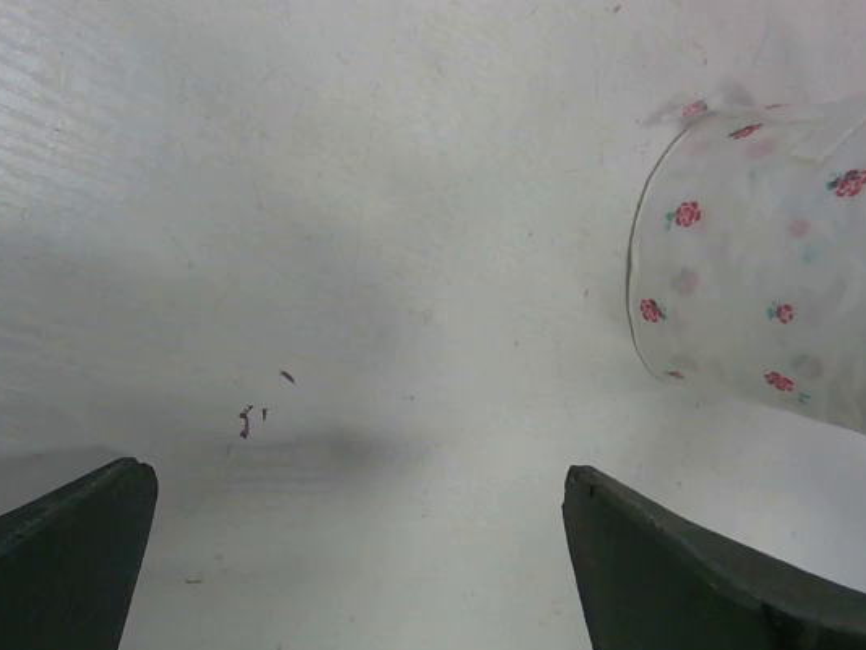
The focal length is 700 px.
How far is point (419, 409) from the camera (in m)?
0.217
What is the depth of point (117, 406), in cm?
16.3
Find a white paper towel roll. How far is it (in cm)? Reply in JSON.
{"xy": [844, 211], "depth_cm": 20.0}
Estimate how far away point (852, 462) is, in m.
0.433
